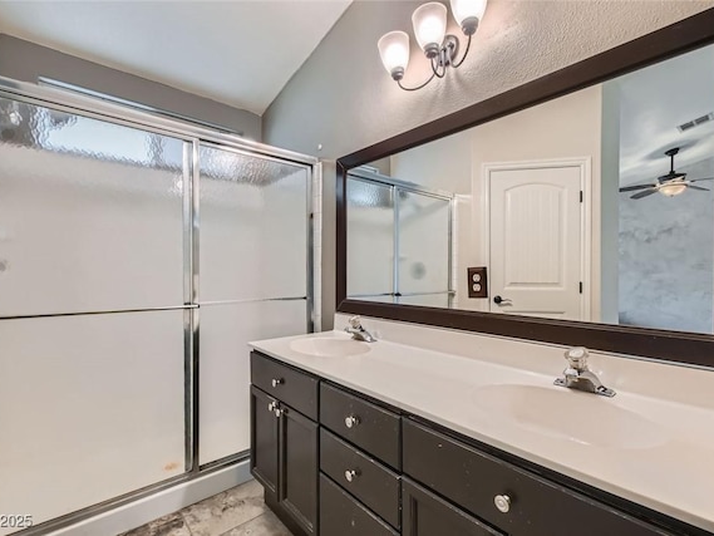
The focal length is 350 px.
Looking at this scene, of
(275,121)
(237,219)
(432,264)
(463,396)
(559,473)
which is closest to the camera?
(559,473)

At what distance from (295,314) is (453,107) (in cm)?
148

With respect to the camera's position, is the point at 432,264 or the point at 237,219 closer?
the point at 432,264

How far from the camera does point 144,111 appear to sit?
2.41 metres

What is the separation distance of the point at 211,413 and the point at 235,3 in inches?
88.2

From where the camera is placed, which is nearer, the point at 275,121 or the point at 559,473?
the point at 559,473

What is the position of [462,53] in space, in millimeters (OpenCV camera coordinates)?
(433, -877, 1426)

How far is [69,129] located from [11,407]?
1.16m

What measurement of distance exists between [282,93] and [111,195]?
4.93 feet

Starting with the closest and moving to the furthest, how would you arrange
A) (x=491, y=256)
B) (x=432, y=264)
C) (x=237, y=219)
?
(x=491, y=256) → (x=432, y=264) → (x=237, y=219)

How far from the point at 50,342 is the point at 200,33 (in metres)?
1.82

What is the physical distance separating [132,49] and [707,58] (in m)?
2.68

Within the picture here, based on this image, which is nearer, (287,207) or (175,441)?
(175,441)

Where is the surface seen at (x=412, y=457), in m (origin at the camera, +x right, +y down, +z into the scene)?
(0.15, 0.50, 0.92)

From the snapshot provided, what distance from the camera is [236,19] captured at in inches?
79.2

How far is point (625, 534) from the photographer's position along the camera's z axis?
1.89ft

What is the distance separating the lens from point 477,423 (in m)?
0.81

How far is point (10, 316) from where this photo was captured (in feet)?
4.62

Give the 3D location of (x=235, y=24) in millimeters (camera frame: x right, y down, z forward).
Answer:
(-704, -1410, 2042)

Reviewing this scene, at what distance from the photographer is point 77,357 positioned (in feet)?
5.10

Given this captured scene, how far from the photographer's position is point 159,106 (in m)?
2.46

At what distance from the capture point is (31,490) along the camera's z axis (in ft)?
4.79

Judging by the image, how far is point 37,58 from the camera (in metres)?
2.04
